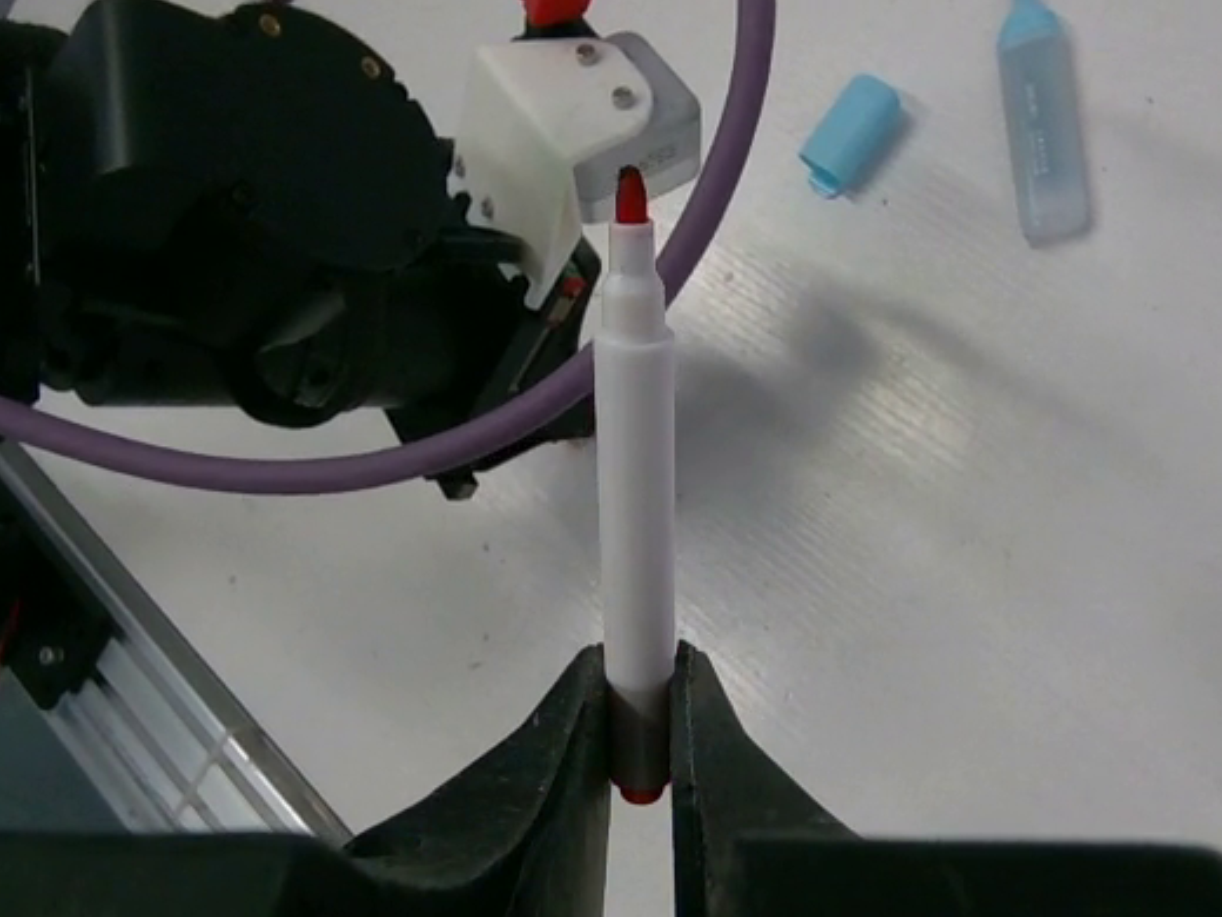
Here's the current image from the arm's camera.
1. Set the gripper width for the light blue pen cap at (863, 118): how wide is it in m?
0.026 meters
